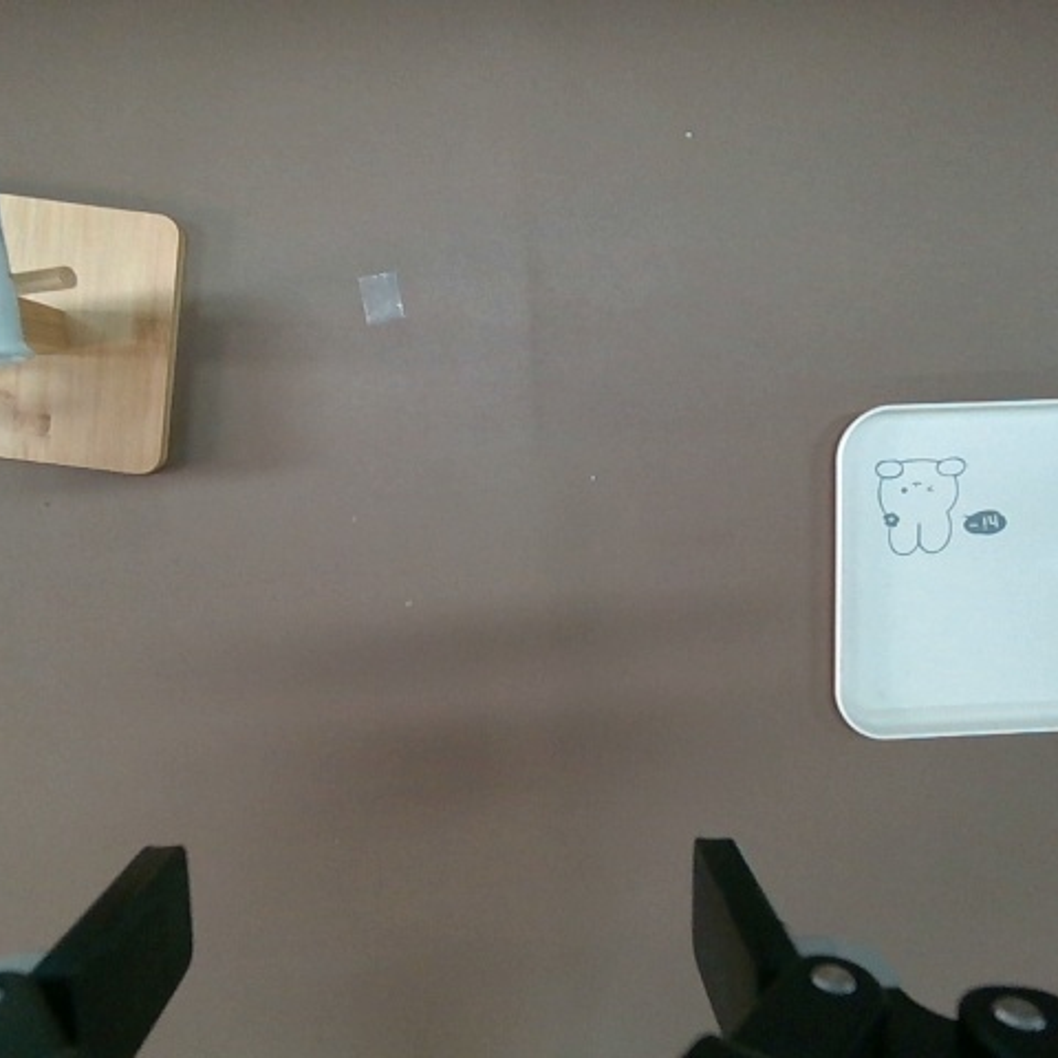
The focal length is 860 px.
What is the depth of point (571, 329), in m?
0.54
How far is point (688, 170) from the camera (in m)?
0.53
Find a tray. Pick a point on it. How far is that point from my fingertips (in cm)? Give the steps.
Where the fingertips would meet: at (447, 861), depth ≈ 16.4 cm
Tray: at (1019, 534), depth ≈ 55.6 cm
Forward = object depth − fingertip depth = 55.6 − 16.4 = 39.2 cm
Right of the fingertips ≈ 35.0 cm
Down from the fingertips ≈ -6.5 cm
Distance = √(forward² + right² + down²) = √(39.2² + 35.0² + (-6.5)²) = 53.0 cm
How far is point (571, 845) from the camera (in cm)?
57.3
